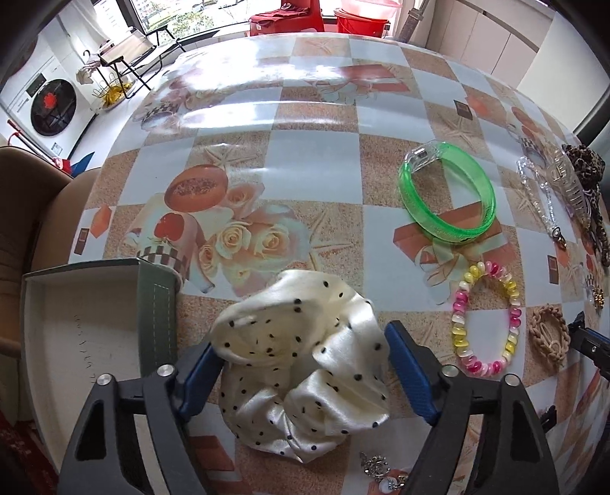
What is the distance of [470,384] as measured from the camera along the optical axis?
0.198 ft

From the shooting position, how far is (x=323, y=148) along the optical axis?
152mm

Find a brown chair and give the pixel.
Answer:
(23,213)

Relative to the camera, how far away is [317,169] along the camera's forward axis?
0.482ft

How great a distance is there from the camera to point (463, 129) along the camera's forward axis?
0.158 m

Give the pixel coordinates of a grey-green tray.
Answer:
(79, 335)

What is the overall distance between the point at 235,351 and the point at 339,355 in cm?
4.1

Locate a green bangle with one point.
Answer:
[446,194]

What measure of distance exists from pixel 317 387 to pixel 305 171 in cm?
12.6

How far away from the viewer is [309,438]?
0.257 ft

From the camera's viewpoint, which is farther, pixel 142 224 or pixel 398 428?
pixel 142 224

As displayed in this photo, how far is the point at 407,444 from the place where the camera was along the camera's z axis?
0.097 meters

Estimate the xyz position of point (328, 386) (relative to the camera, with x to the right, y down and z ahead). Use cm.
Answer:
(0.7, 4.7, 7.8)

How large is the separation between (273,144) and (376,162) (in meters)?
0.074

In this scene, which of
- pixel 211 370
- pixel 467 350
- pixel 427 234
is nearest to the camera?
pixel 211 370

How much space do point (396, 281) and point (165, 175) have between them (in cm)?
18.3

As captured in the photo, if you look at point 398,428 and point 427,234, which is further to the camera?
point 427,234

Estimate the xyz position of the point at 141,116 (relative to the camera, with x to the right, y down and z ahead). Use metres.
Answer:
(-0.190, -0.164, 0.179)

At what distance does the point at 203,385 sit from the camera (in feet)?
0.245

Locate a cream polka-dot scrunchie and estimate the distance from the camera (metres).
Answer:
(305, 358), 0.087 metres

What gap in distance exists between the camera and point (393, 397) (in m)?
0.107
